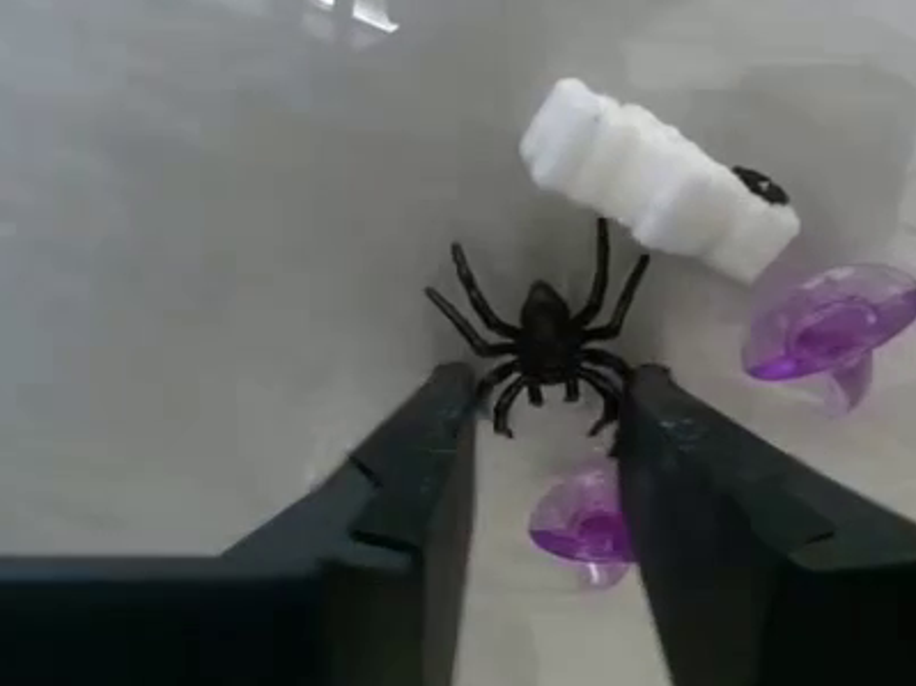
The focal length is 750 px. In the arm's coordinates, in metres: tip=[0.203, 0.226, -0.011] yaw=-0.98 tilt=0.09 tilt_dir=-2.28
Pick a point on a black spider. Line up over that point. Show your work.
Black spider: at (542, 347)
Spot straight below the gripper: (561, 404)
Gap right in the picture ~ -0.004 m
Gap up in the picture ~ 0.014 m
Picture right, in the arm's axes = (cos(yaw), sin(yaw)) = (cos(-0.98), sin(-0.98)) = (0.557, -0.830)
Picture up, in the arm's axes = (-sin(yaw), cos(yaw)) = (0.830, 0.557)
Move = gap right * picture right + gap up * picture up = -0.004 * (0.557, -0.830) + 0.014 * (0.830, 0.557) = (0.009, 0.011) m
Target = tip + move = (0.203, 0.226) + (0.009, 0.011) = (0.212, 0.237) m
Length of the move = sqrt(0.009**2 + 0.011**2) = 0.014 m
Lined up already (within 0.02 m)? 0.014 < 0.02, so yes
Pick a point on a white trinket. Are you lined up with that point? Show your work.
White trinket: at (662, 184)
Spot straight below the gripper: (561, 404)
Gap right in the picture ~ 0.007 m
Gap up in the picture ~ 0.039 m
Picture right, in the arm's axes = (cos(yaw), sin(yaw)) = (cos(-0.98), sin(-0.98)) = (0.557, -0.830)
Picture up, in the arm's axes = (-sin(yaw), cos(yaw)) = (0.830, 0.557)
Move = gap right * picture right + gap up * picture up = 0.007 * (0.557, -0.830) + 0.039 * (0.830, 0.557) = (0.036, 0.016) m
Target = tip + move = (0.203, 0.226) + (0.036, 0.016) = (0.239, 0.242) m
Length of the move = sqrt(0.036**2 + 0.016**2) = 0.039 m
Lined up (within 0.02 m)? 0.039 >= 0.02, so no
